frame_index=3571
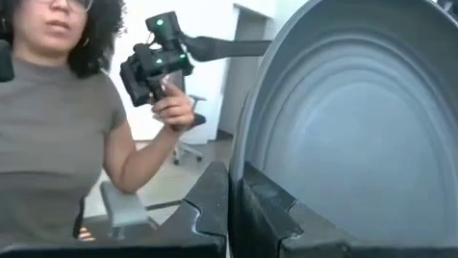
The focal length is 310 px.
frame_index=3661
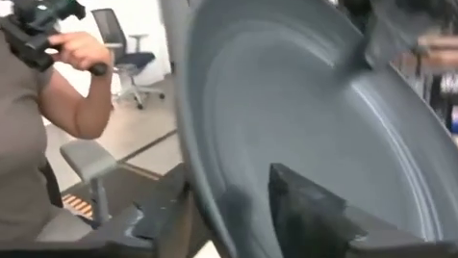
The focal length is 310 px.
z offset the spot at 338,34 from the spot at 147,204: 0.136 m
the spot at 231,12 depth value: 0.154 m
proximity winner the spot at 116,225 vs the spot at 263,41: the spot at 116,225
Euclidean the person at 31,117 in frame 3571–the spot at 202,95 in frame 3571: 3.495 m
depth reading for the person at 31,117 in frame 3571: 0.535 m
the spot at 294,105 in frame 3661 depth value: 0.177 m
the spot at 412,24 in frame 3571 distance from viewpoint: 0.161 m
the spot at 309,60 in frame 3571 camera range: 0.146 m
